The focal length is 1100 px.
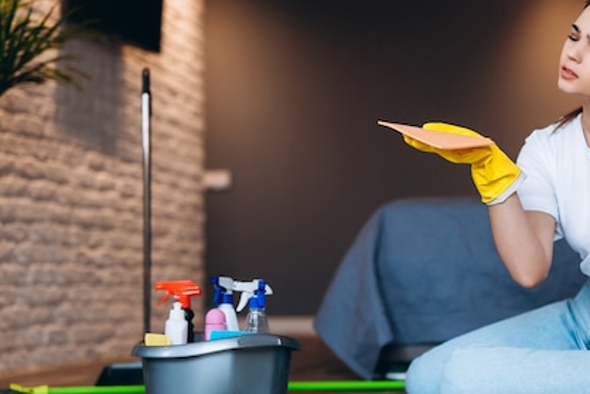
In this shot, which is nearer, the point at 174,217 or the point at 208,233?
the point at 174,217

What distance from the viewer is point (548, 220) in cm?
222

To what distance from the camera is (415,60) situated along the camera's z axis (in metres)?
6.35

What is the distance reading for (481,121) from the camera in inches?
244

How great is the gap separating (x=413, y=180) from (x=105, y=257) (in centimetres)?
224

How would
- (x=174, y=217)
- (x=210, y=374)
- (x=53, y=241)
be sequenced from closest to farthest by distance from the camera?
(x=210, y=374) < (x=53, y=241) < (x=174, y=217)

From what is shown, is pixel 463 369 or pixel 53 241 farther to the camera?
pixel 53 241

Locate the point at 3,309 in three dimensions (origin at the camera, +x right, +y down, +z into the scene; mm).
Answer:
(-983, 379, 3747)

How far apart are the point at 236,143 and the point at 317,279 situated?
0.94 m

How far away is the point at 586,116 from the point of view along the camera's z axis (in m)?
2.20

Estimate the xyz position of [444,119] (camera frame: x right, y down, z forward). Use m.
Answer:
(0.85, -0.44, 6.24)

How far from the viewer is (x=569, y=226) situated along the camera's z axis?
2.22m

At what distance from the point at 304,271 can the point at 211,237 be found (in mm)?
600

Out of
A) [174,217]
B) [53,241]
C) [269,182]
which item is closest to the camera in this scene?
[53,241]

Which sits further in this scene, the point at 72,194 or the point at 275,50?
the point at 275,50

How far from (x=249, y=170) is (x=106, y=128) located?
6.46 ft

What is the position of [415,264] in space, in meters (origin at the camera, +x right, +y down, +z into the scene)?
(0.36, 0.20, 3.31)

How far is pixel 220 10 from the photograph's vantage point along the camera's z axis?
21.7ft

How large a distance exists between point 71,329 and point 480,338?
91.4 inches

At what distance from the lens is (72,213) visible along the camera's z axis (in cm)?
431

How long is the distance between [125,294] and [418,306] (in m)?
1.90

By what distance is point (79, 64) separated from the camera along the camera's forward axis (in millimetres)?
4347

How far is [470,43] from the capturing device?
20.6 feet
